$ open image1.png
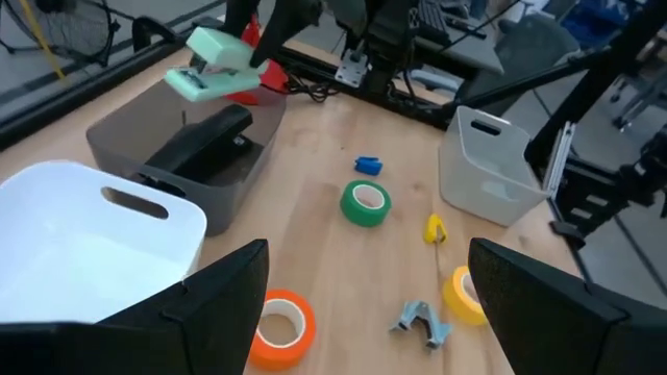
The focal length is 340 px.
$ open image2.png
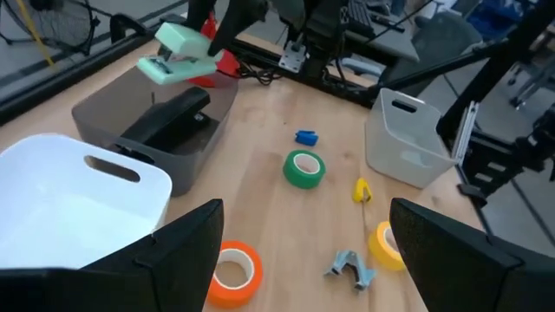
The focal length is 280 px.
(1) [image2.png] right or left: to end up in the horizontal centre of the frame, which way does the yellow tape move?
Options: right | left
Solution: left
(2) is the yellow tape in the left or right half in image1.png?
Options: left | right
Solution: right
